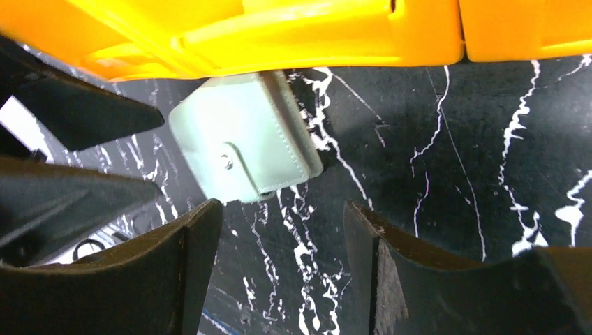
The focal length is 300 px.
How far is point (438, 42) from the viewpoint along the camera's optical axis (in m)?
0.089

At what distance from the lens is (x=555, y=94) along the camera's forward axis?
9.9 cm

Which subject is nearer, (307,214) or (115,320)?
(115,320)

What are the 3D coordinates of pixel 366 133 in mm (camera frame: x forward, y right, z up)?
(147, 34, 18)

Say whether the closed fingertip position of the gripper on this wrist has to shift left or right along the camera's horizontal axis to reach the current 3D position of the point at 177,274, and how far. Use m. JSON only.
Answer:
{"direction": "left", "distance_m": 0.028}

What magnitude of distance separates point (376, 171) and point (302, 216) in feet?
0.219

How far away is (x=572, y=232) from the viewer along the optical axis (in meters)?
0.111

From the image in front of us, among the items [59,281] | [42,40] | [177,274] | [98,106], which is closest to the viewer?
[59,281]

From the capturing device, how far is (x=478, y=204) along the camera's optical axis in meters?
0.128

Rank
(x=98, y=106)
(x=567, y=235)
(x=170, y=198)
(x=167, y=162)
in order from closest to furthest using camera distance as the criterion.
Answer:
1. (x=567, y=235)
2. (x=98, y=106)
3. (x=167, y=162)
4. (x=170, y=198)

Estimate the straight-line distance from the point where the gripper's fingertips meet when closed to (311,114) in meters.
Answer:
0.052

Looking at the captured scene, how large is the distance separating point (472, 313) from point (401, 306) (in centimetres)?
2.3

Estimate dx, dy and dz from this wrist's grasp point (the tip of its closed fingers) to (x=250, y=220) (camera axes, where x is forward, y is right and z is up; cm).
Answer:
(9.0, -2.9, -2.2)

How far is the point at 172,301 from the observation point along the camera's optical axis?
0.086 m

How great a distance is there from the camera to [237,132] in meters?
0.174

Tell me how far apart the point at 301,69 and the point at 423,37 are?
7.6 centimetres

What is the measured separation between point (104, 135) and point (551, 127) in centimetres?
26.6

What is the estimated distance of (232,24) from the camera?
10.7cm

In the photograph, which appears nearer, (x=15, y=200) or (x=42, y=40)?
(x=15, y=200)

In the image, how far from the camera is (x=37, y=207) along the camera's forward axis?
148 mm

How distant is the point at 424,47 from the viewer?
93 mm

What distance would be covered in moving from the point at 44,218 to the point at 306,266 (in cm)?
15.8

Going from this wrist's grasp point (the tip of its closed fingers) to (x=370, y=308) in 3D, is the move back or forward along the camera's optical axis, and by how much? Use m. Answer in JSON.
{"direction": "back", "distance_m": 0.054}

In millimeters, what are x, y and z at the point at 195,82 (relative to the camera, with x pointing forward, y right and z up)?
(210, -70, 62)

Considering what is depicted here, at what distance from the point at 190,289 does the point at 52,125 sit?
190mm

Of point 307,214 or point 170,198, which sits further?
point 170,198

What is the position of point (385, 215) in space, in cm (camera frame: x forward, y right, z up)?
(15.9, 4.7, -2.3)
